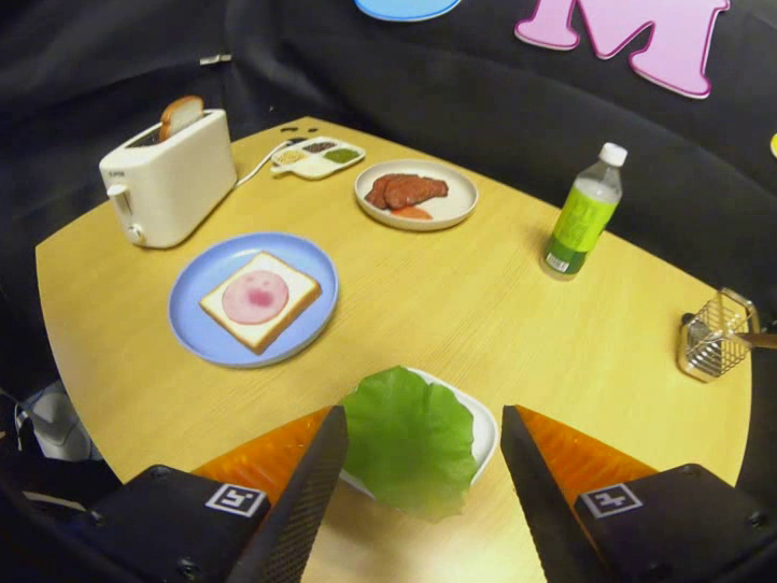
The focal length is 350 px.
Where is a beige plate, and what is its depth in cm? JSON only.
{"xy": [447, 213], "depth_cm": 55.6}
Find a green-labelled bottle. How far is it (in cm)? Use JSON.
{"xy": [585, 213], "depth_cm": 40.1}
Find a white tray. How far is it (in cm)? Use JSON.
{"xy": [484, 430], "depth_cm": 29.0}
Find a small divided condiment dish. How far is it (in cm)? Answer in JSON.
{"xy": [319, 157], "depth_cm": 64.2}
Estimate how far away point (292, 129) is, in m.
0.80
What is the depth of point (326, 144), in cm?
69.7
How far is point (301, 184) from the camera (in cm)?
58.5
